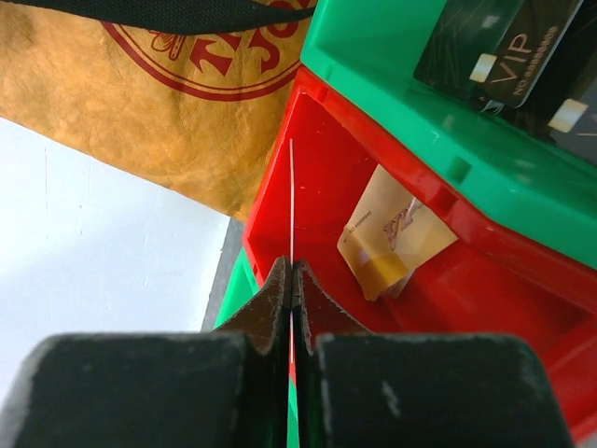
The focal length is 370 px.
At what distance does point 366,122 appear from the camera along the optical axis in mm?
139

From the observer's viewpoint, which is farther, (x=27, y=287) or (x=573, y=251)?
(x=27, y=287)

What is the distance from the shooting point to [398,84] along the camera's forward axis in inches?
6.25

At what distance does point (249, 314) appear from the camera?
0.299ft

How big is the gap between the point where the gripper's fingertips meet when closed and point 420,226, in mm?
80

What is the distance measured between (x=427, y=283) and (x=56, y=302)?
580 mm

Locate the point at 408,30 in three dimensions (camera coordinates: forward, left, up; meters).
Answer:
(0.185, -0.057, 0.099)

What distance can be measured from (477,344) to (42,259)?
0.616 m

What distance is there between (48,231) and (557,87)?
1.872 feet

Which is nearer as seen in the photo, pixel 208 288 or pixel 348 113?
pixel 348 113

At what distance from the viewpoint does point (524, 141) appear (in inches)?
5.52

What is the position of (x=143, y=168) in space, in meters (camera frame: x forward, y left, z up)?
(0.279, 0.118, 0.044)

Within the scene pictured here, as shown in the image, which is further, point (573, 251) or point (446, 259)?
point (446, 259)

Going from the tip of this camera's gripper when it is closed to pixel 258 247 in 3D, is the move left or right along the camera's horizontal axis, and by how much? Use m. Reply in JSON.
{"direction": "left", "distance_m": 0.022}

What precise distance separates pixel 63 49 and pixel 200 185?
4.78 inches

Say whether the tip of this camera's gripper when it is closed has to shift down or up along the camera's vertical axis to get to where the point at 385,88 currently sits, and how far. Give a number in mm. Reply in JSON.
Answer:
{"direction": "up", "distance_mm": 69}

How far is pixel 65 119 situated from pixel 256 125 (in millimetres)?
134

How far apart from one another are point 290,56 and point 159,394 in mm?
245

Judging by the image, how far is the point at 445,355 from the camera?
0.108 feet

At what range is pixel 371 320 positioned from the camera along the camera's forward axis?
211 mm

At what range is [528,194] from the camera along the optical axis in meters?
0.085

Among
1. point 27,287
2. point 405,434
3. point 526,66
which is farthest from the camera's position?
point 27,287

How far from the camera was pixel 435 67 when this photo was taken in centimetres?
18.4

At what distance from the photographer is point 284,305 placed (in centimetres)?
9.7

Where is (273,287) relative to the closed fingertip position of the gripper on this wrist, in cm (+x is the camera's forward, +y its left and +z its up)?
(-3.9, 0.5, -0.1)

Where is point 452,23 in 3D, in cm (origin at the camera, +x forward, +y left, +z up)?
(17.6, -7.6, 9.8)

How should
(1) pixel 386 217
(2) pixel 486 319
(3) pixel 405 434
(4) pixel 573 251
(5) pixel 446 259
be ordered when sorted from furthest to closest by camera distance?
(1) pixel 386 217 → (5) pixel 446 259 → (2) pixel 486 319 → (4) pixel 573 251 → (3) pixel 405 434
